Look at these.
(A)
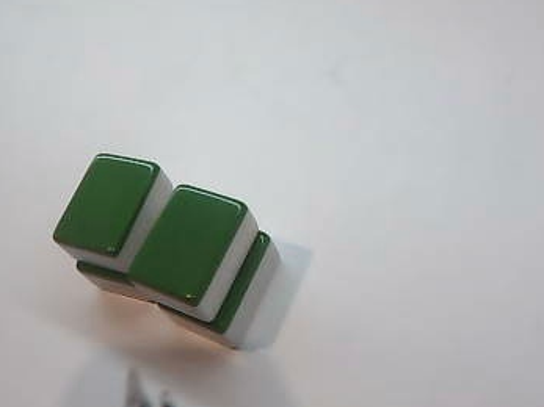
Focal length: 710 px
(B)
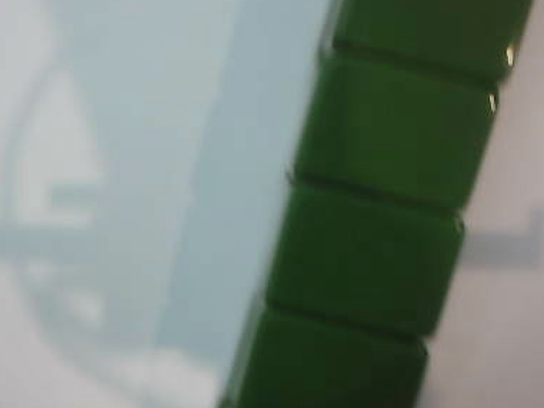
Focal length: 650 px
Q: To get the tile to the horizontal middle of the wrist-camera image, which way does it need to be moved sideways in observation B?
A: Left.
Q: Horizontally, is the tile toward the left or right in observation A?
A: Left.
